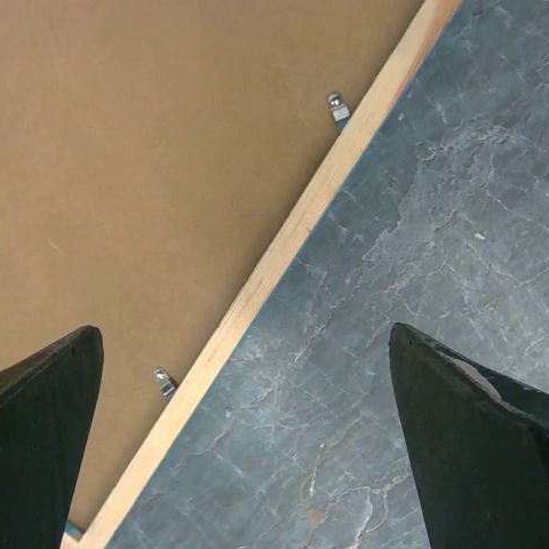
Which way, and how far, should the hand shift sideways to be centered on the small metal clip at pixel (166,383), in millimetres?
It's 47 mm to the left.
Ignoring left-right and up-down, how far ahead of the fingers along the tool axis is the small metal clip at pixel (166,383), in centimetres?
5.6 cm or so.
